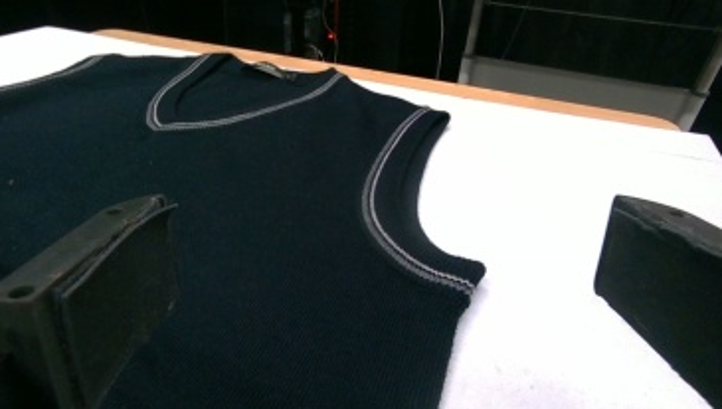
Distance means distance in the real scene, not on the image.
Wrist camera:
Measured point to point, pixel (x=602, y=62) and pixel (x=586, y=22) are 17.0 cm apart.
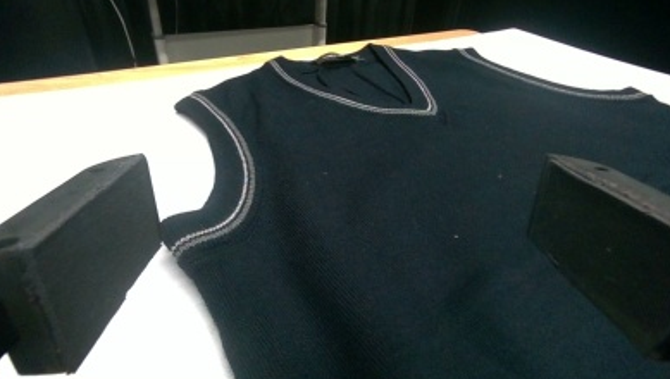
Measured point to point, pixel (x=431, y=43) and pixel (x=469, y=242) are 44.0 cm apart.
